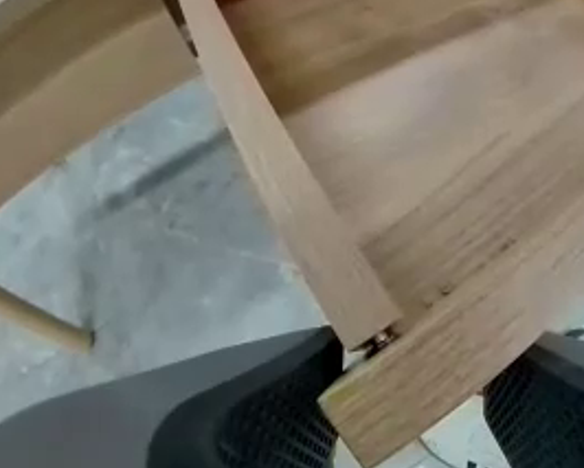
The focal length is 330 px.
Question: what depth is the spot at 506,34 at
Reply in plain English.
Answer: Relative to the camera, the spot at 506,34 sits at a depth of 15.3 centimeters.

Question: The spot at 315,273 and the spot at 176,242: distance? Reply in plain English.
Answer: The segment joining the spot at 315,273 and the spot at 176,242 has a length of 51.7 centimeters.

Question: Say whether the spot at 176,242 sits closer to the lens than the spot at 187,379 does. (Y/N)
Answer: N

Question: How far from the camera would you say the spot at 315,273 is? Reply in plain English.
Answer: The camera is separated from the spot at 315,273 by 10.1 centimeters.

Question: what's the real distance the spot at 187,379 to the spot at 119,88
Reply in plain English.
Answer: The actual distance between the spot at 187,379 and the spot at 119,88 is close to 22.6 centimeters.

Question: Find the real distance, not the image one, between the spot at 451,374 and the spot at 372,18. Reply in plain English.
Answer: The spot at 451,374 and the spot at 372,18 sit about 20.3 centimeters from each other.

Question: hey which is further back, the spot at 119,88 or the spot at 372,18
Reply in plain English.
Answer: For the spot at 119,88 versus the spot at 372,18, the deeper object is the spot at 119,88.

